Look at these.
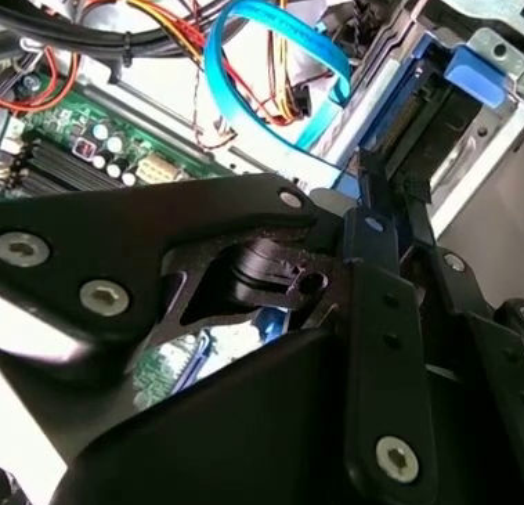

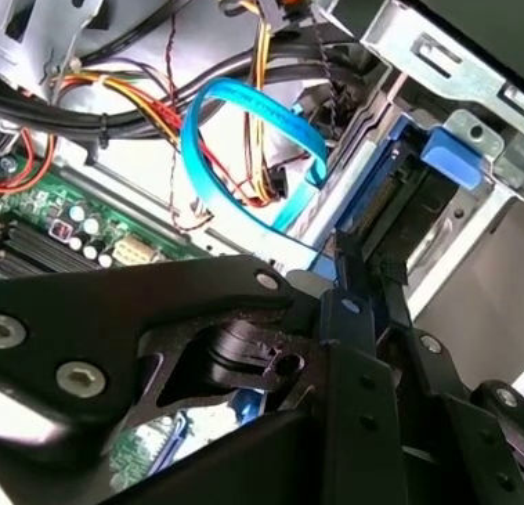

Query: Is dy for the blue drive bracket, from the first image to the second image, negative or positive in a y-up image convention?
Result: negative
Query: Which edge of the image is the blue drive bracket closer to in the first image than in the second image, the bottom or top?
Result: top
